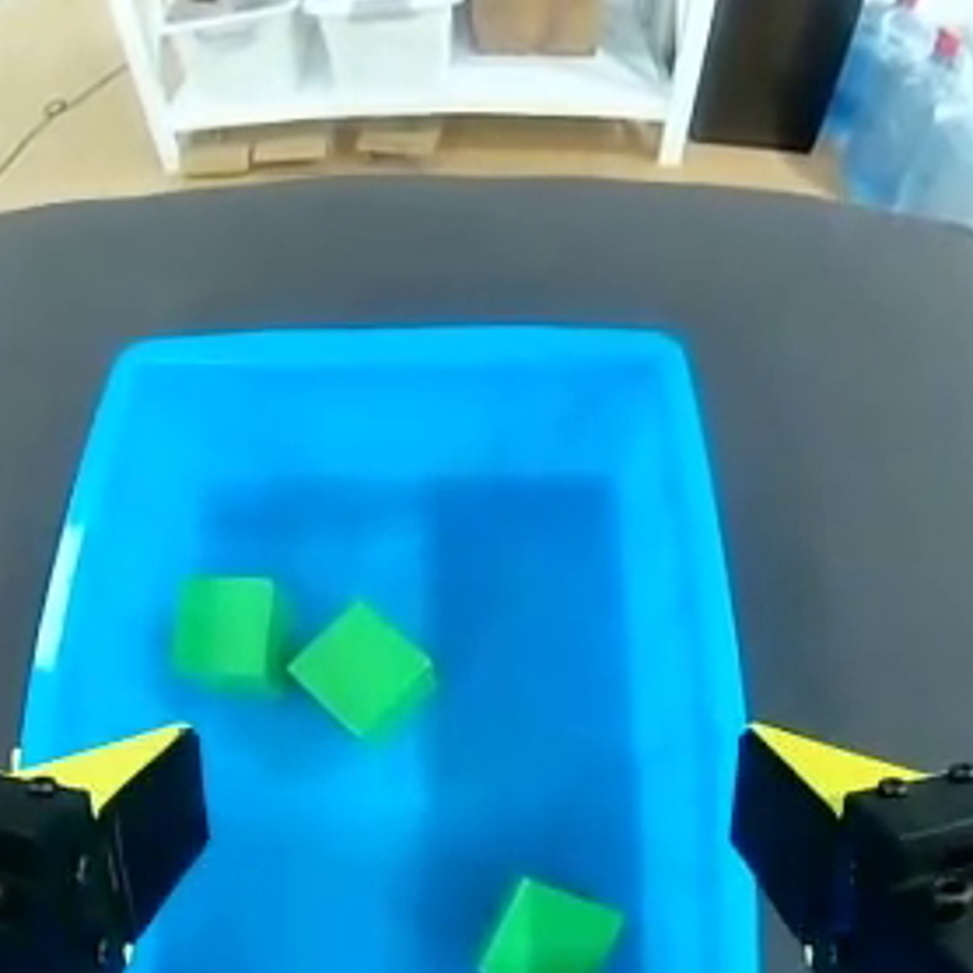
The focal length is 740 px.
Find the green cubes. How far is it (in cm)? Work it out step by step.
Position in the image: (362, 670)
Edge pixels: (325, 714), (404, 634)
Span in the image = sqrt((404 - 325)**2 + (714 - 634)**2) = 112 px
True span ~ 3.1 cm
Depth = focal length * true span / span in the image = 740 * 3.1 / 112 = 20.5 cm
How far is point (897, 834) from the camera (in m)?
0.069
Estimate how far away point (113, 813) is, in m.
0.078
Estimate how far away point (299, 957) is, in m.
0.181
